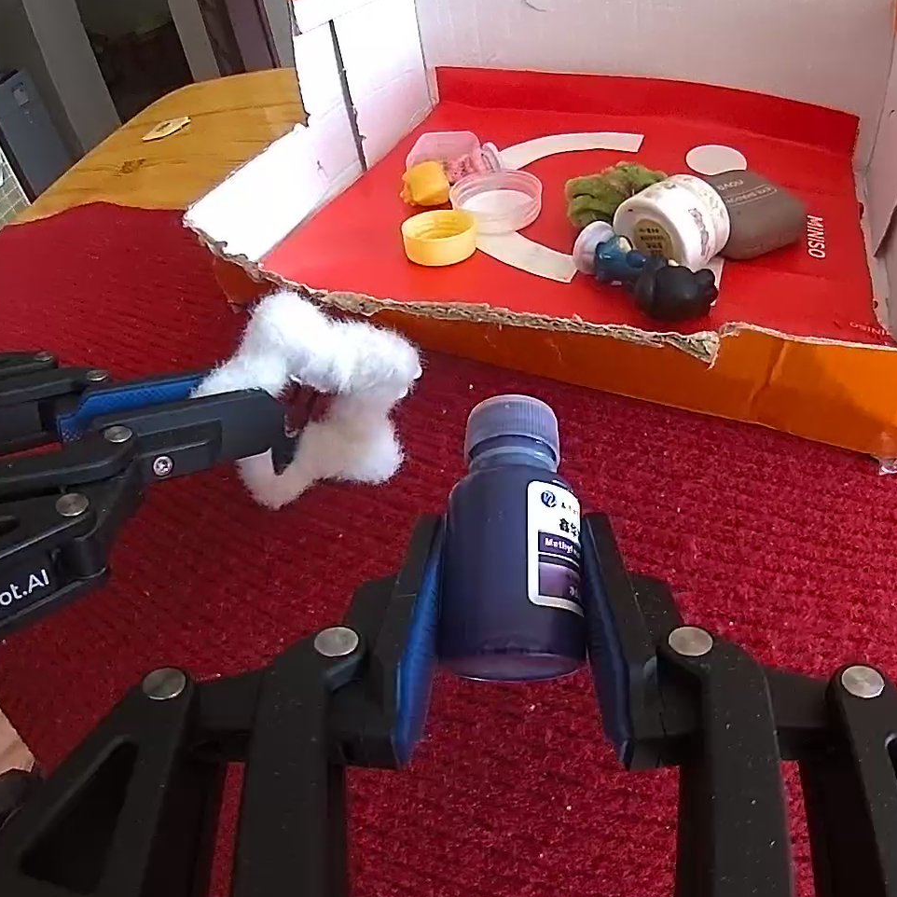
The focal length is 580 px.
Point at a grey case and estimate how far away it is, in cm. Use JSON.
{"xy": [759, 213], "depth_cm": 20.8}
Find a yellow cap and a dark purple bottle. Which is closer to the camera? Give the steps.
Yellow cap: pixel (436, 237), depth ≈ 23.5 cm
Dark purple bottle: pixel (512, 564), depth ≈ 9.7 cm
Depths: 9.7 < 23.5
Closer: dark purple bottle
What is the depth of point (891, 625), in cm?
12.3
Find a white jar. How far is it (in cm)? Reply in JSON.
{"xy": [676, 218], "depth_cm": 18.5}
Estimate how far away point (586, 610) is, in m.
0.097
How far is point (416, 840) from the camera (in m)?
0.105
